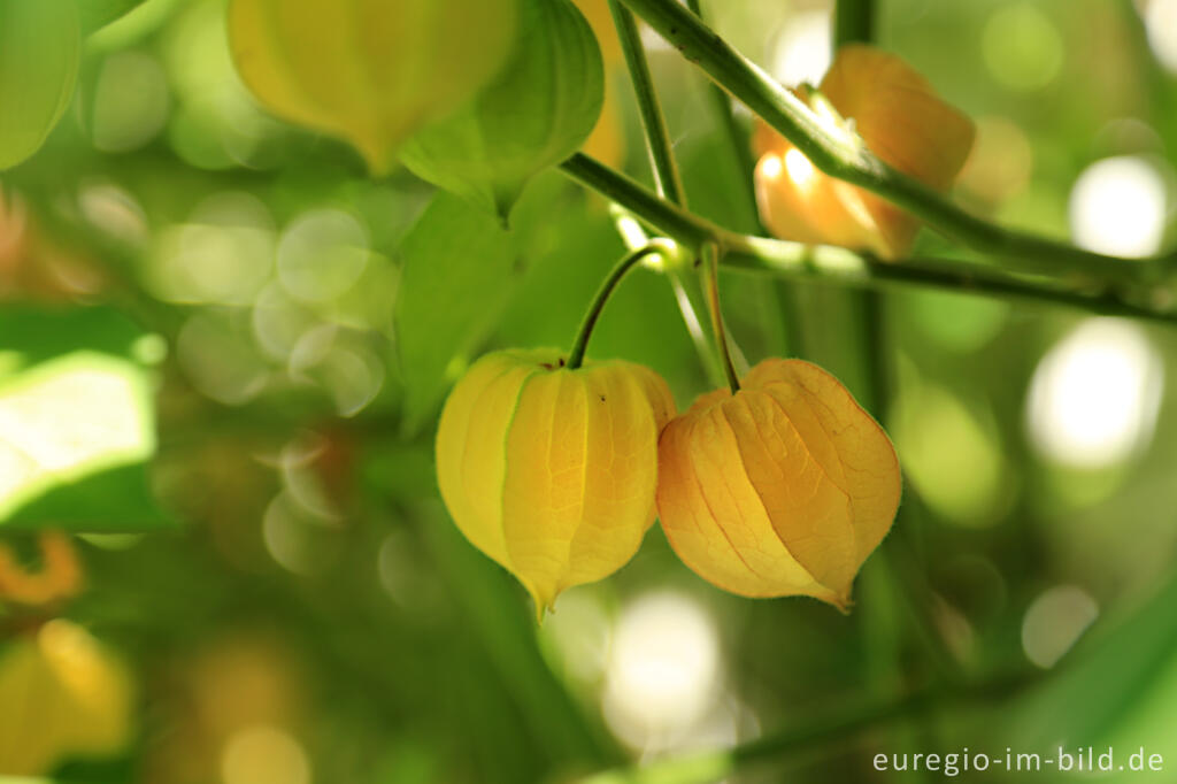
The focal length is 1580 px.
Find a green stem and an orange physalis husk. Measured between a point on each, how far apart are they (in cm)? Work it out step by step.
Green stem: pixel (718, 313), depth ~ 24.9 cm
Orange physalis husk: pixel (552, 463), depth ~ 24.8 cm
Gap across the image ~ 3.5 cm
Depth gap = 24.9 - 24.8 = 0.1 cm
Straight-line distance = sqrt(gap across the image**2 + depth gap**2) = sqrt(3.5**2 + 0.1**2) = 3.5 cm
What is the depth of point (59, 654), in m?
0.369
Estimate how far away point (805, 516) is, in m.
0.249
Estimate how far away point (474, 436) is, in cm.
25.2
